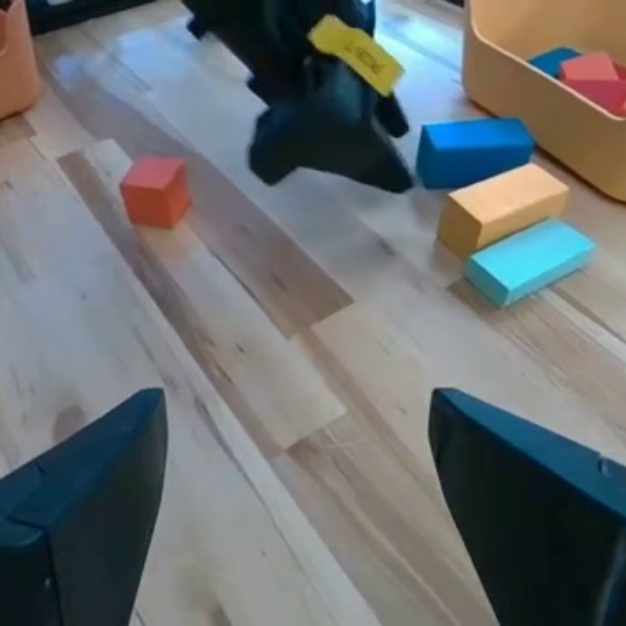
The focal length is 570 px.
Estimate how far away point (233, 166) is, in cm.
38.4
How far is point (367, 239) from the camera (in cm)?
32.7
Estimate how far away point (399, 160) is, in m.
0.305
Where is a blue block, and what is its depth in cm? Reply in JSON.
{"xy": [529, 259], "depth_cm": 28.7}
